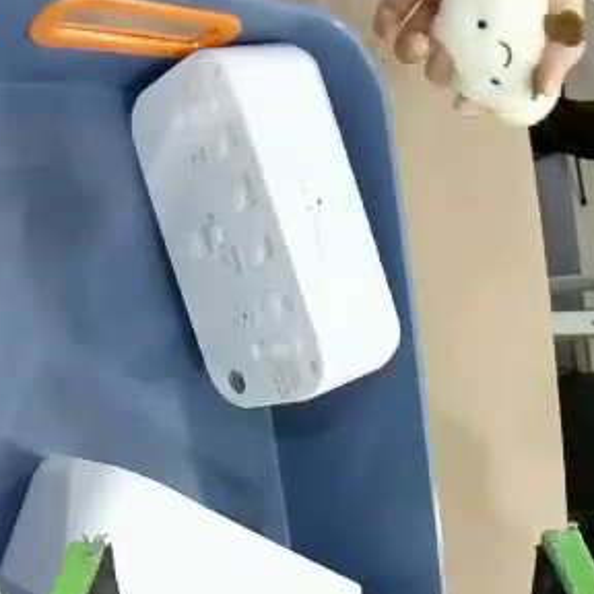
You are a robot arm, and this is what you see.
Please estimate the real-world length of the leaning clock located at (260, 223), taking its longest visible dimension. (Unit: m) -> Approximately 0.13 m
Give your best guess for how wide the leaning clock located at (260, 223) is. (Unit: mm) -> Approximately 82 mm
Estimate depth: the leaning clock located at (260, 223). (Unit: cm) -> Approximately 27 cm
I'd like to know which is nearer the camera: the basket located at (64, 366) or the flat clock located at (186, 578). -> The flat clock
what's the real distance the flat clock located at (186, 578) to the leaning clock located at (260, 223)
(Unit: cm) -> Approximately 13 cm
